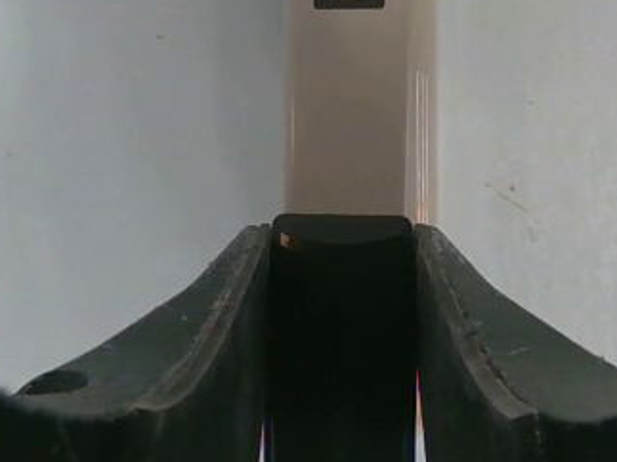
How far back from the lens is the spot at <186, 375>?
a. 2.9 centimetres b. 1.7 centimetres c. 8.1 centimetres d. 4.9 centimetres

c

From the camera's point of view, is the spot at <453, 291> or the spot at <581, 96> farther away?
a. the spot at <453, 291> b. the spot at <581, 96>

b

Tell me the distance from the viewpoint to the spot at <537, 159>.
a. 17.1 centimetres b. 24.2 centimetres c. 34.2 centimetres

a

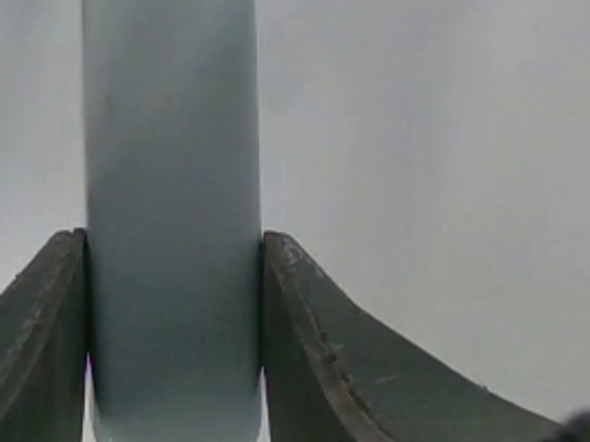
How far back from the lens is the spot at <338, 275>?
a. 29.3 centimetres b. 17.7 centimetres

a

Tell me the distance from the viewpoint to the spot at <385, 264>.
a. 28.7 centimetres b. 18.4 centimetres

a

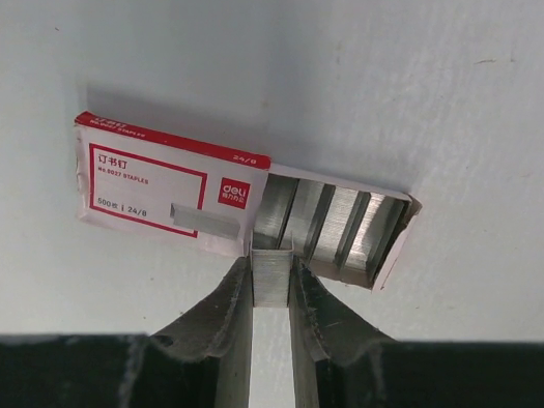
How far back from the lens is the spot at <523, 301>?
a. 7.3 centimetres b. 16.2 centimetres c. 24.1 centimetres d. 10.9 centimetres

b

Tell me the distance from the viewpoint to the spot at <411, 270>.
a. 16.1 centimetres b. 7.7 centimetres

a

